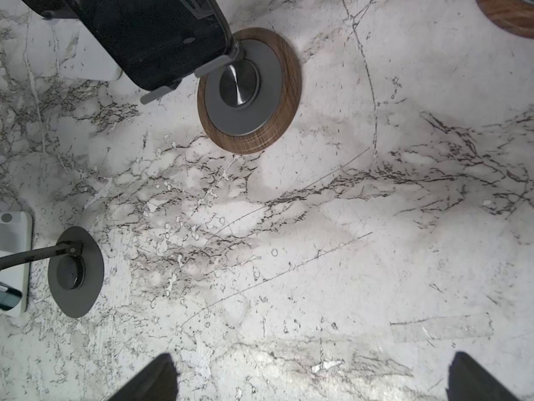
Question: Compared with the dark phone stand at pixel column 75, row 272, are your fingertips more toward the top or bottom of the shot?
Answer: bottom

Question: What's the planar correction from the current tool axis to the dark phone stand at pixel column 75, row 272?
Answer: 9 inches left, then 4 inches down

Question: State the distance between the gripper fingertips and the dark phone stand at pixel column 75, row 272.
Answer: about 12 inches

